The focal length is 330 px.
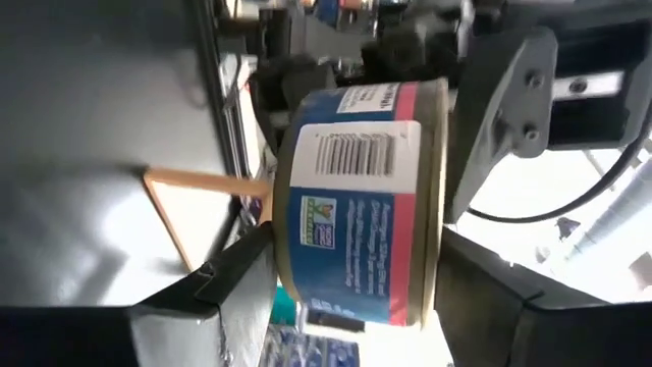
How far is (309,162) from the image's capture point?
0.311 feet

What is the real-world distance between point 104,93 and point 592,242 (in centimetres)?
249.1

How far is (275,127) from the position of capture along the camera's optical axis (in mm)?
210

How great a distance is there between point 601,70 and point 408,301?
0.127 meters

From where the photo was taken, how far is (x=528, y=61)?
129 mm

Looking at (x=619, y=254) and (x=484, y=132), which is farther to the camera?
(x=619, y=254)

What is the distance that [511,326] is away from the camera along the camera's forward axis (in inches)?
2.42

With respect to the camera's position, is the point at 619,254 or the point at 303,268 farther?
the point at 619,254

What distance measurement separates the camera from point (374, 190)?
0.287ft

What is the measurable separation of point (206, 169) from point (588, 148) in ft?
1.725

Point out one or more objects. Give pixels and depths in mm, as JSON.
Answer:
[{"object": "tin", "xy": [357, 205], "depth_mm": 89}]

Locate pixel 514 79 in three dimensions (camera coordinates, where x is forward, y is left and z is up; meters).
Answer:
(0.133, -0.077, 0.041)

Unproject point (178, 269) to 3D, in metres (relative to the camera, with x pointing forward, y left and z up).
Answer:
(0.513, 0.225, -0.137)

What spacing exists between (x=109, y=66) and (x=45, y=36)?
0.068 m

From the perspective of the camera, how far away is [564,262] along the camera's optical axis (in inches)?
85.92

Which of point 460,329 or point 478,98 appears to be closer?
point 460,329

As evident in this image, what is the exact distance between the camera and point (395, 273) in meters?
0.089

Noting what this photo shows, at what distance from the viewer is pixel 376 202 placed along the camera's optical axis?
0.087 meters
